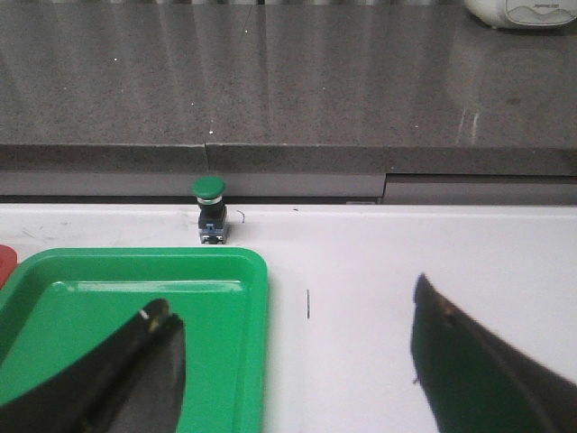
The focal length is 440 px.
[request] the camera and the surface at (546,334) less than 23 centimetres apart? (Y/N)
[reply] N
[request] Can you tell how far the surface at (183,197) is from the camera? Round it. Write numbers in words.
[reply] sixty-one centimetres
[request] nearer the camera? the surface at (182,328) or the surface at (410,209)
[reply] the surface at (182,328)
